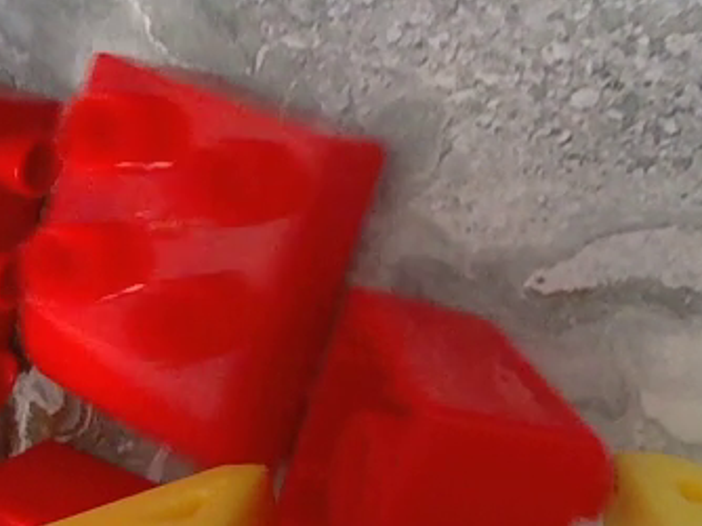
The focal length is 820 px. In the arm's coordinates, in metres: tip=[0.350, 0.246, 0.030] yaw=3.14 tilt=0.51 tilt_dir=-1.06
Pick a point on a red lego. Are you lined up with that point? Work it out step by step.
Red lego: pixel (419, 396)
Where the gripper would land: (441, 497)
Offset right in the picture ≈ 0.004 m
Offset up in the picture ≈ 0.016 m
Picture right, in the arm's axes = (cos(yaw), sin(yaw)) = (cos(3.14), sin(3.14)) = (-1.000, 0.002)
Picture up, in the arm's axes = (-sin(yaw), cos(yaw)) = (-0.002, -1.000)
Move = offset right × picture right + offset up × picture up = 0.004 × (-1.000, 0.002) + 0.016 × (-0.002, -1.000) = (-0.004, -0.016) m
Goal = tip + move = (0.350, 0.246) + (-0.004, -0.016) = (0.346, 0.230) m
Distance to move = √((-0.004)² + (-0.016)²) = 0.016 m
Lined up (within 0.02 m)? 0.016 < 0.02, so yes
